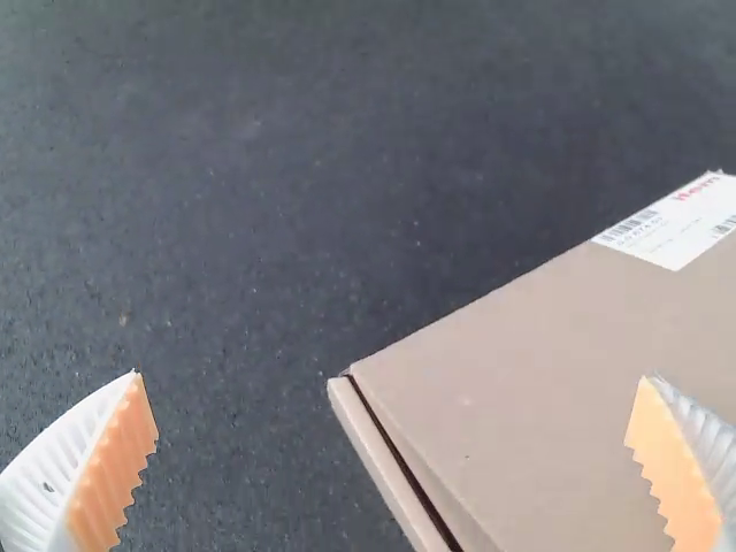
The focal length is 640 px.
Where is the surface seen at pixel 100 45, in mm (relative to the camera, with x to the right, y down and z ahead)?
(-188, -154, 333)

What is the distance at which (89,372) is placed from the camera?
26.7 centimetres

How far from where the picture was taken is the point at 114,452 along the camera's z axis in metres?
0.104

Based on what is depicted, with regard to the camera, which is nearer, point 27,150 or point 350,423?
point 350,423

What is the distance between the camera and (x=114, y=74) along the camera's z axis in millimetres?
325

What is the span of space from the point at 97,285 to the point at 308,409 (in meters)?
0.122

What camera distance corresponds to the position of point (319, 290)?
11.44 inches

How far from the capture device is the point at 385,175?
314 mm

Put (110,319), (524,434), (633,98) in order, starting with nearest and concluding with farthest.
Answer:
(524,434) → (110,319) → (633,98)

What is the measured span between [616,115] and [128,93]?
28.6 centimetres

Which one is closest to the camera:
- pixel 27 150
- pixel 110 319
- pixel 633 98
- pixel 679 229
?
pixel 679 229

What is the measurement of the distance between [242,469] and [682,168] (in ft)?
0.950

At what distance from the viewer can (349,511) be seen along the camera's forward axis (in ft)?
0.847

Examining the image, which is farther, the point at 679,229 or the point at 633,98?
the point at 633,98

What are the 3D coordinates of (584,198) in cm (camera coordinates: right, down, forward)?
(9.9, -4.7, 32.0)

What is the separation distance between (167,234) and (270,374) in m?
0.088

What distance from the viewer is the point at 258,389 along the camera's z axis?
27.2 centimetres

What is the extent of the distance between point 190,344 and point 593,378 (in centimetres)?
18.0

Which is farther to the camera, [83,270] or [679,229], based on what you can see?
[83,270]

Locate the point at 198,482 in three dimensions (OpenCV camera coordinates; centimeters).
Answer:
(-8.7, 8.6, 25.6)

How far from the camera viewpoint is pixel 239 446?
0.863ft

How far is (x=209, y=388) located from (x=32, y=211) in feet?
0.480

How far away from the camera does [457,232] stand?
306 mm
